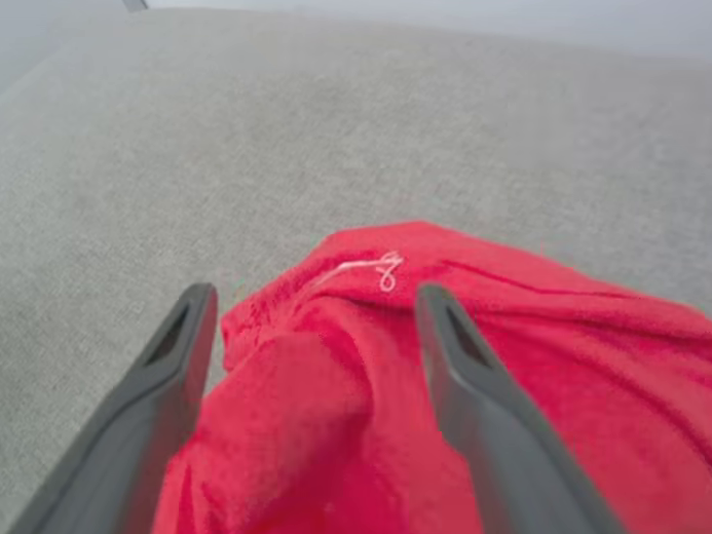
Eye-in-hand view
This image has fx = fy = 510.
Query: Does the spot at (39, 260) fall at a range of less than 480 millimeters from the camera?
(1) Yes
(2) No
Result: (1)
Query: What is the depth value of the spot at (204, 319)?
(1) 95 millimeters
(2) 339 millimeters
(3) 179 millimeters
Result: (1)
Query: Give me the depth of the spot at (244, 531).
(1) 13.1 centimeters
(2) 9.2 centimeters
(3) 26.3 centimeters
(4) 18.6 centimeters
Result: (1)
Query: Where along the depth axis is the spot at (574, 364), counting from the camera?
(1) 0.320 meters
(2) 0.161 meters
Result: (2)
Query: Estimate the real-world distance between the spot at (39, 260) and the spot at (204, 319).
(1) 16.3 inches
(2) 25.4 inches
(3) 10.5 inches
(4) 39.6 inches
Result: (3)
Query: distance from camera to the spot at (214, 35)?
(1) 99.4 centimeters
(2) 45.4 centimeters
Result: (2)
